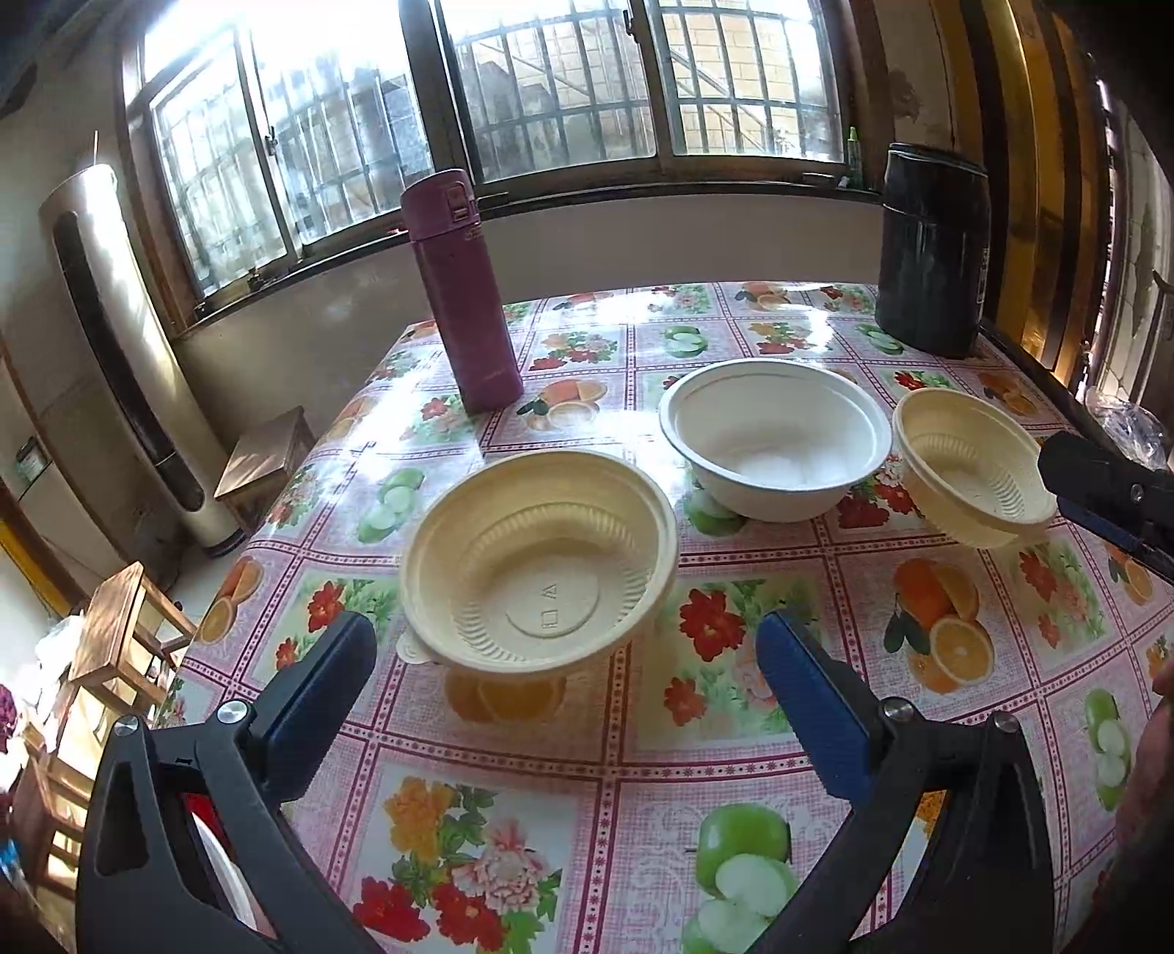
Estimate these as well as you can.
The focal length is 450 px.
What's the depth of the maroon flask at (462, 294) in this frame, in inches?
Roughly 14.1 inches from the viewpoint.
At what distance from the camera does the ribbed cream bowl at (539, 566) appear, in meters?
0.271 meters from the camera.
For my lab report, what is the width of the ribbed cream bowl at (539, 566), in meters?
Something like 0.141 meters.
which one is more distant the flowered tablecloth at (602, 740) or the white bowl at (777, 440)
The white bowl is farther.
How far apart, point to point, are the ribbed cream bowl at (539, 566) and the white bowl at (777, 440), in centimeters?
About 19.5 centimeters.
